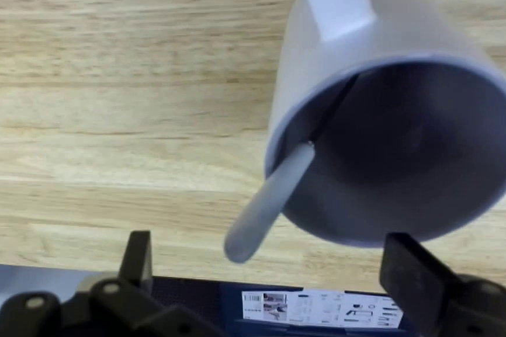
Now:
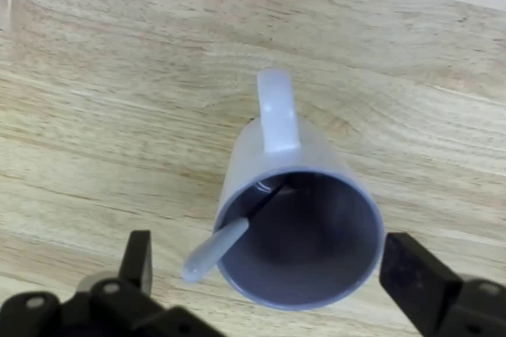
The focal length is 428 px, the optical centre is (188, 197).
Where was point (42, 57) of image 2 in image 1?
out of view
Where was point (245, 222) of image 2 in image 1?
[308, 150]
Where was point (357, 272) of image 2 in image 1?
[485, 190]
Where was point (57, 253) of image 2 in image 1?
[119, 195]
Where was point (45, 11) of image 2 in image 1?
out of view
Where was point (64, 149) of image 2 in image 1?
[88, 85]
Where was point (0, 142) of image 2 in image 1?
[21, 93]
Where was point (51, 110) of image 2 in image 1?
[58, 42]
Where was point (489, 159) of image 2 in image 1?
out of view
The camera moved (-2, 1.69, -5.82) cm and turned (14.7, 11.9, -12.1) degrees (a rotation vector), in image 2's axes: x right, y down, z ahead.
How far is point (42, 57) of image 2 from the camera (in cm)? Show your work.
In image 1: out of view, so can't triangulate
Depth by eye ~ 31.6 cm
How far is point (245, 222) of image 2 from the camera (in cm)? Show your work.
In image 1: (308, 150)
Lens distortion: small
Corrected for the turn = (308, 150) rotated by (-14.7, -11.9, 12.1) degrees = (213, 276)
Disparity in y = 276 - 222 = 54 px
Pixels from centre = 276 - 197 = 79 px
Depth = (focal length * move down - pixels from centre * move ahead) / disparity = (428 * 1.69 - 79 * (-5.82)) / 54 = (723.32 - (-459.78)) / 54 = 1183.1 / 54 = 21.9 cm
